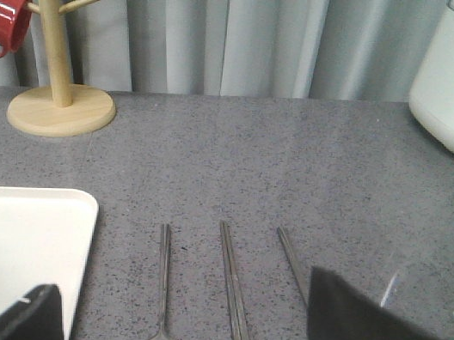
**Question:** camera to the fork distance pls
Roughly is fine.
**Answer:** approximately 357 mm

**Question:** camera to the chopsticks distance pls
Roughly is fine.
**Answer:** approximately 337 mm

**Question:** camera to the spoon distance pls
Roughly is fine.
**Answer:** approximately 396 mm

**Question:** Which side of the fingers is the spoon on, and how far over? Roughly is fine.
**Answer:** right by 101 mm

**Question:** Lateral offset direction of the chopsticks relative to the TCP: left or right?
**Answer:** right

**Question:** Need to know: does aligning with the fork require a leftward move of the jaws?
**Answer:** yes

**Question:** Which way, up or down in its own camera frame, should the end effector shift to point directly at the chopsticks?
**Answer:** down

